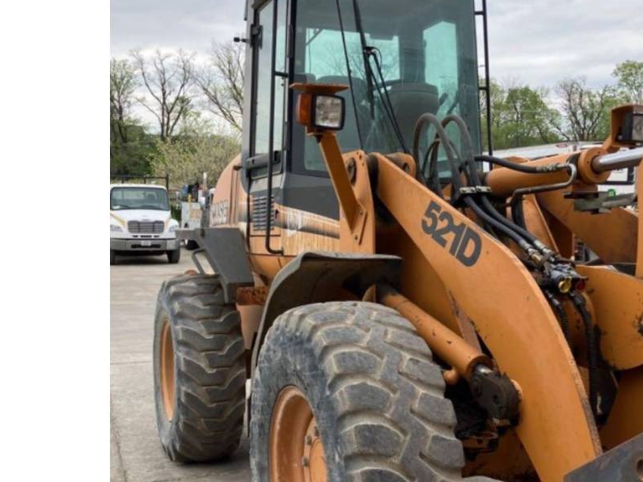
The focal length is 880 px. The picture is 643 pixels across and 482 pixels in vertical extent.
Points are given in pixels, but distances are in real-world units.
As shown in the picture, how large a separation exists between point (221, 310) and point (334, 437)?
2518 millimetres

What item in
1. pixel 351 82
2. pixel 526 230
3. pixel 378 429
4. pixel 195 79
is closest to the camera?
pixel 378 429

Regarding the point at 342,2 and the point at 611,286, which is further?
the point at 342,2

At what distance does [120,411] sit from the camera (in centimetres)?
690

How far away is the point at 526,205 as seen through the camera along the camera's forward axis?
12.9 feet

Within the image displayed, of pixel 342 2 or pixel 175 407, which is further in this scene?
pixel 175 407

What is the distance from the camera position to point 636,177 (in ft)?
9.21

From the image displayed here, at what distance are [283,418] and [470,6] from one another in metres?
2.28

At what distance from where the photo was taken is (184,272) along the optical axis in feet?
18.5

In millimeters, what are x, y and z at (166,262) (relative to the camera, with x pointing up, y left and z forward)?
(-596, 4156, 24452)

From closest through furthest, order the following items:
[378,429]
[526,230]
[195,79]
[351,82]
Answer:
[378,429] < [526,230] < [351,82] < [195,79]

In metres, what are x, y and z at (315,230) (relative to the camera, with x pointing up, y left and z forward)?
(0.05, 0.03, 4.07)

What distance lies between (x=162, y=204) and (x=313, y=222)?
20.5 m

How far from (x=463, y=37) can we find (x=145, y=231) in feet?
65.3

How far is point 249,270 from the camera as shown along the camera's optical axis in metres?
4.82

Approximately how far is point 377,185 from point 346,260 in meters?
0.39

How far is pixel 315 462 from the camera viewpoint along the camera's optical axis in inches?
120

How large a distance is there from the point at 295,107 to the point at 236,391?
5.67ft

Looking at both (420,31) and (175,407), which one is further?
(175,407)

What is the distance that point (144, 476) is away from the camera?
5.18 meters

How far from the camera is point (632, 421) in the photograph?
280 centimetres

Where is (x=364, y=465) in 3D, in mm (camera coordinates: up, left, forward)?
(-640, -120, 2491)

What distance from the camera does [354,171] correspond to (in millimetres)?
3659
